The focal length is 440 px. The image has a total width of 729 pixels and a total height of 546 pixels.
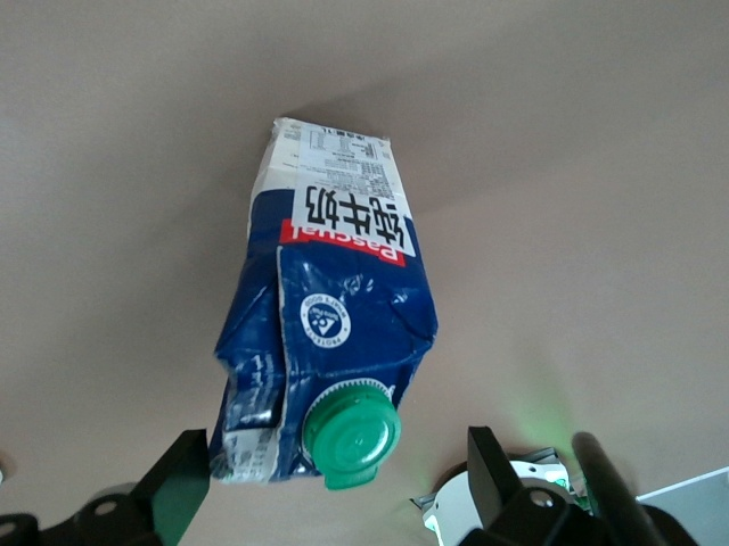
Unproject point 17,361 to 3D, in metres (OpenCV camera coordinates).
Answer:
(-0.293, 0.073, 0.366)

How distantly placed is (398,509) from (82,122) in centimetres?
54.0

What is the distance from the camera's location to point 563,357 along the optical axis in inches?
16.90

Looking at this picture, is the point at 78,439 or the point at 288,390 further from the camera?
the point at 78,439

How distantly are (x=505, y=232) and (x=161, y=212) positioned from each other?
0.827 ft

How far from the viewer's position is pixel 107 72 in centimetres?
25.2

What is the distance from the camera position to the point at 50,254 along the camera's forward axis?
31.4 centimetres

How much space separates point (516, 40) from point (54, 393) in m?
0.463

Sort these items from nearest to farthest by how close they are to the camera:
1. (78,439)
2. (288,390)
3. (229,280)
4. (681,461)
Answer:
1. (288,390)
2. (229,280)
3. (78,439)
4. (681,461)

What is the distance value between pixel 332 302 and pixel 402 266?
34 mm

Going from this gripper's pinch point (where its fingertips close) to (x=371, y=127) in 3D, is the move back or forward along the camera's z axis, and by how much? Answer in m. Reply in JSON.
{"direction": "forward", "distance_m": 0.121}

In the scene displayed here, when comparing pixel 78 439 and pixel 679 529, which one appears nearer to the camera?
pixel 679 529

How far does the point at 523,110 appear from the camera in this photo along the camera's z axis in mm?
287

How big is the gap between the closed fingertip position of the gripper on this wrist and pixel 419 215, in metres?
0.198

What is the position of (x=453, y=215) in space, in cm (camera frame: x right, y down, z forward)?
(6.4, -4.4, 32.7)

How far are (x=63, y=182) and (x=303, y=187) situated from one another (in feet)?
0.632

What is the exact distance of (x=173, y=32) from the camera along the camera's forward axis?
9.58 inches

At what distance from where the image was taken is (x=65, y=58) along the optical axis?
0.246 m

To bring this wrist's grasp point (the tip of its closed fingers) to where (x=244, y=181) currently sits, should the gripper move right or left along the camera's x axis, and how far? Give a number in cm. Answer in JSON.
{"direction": "left", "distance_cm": 7.2}

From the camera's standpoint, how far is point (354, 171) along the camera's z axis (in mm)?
234

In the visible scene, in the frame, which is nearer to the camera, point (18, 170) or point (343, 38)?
point (343, 38)

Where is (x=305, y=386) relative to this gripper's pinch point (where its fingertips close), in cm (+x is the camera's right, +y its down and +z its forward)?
(-0.7, -2.8, -3.7)

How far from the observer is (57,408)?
40.2 centimetres

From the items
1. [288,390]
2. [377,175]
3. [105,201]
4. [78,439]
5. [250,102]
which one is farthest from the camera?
[78,439]

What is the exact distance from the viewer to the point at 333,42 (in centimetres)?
25.5

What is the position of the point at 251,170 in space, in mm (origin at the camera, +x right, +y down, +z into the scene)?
(-77, -70, 293)

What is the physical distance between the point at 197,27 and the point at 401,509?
56.4cm
